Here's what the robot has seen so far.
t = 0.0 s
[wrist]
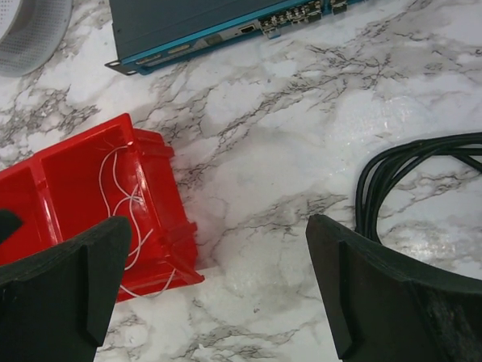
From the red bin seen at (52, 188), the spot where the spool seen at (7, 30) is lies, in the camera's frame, 6.8 centimeters to the left, 17.7 centimeters up and 2.9 centimeters forward.
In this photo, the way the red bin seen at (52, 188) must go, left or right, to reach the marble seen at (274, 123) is right.
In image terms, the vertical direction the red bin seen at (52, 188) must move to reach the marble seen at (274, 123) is up.
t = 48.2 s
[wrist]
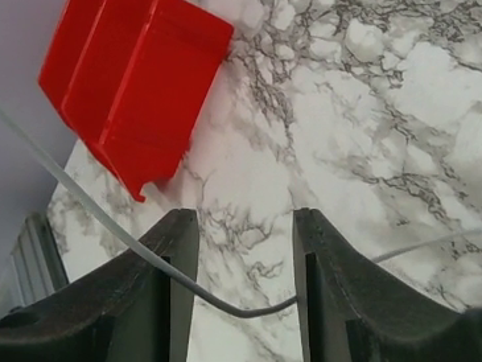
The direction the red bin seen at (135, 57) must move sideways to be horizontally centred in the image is right.
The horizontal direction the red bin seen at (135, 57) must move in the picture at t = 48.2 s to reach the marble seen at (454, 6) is right.
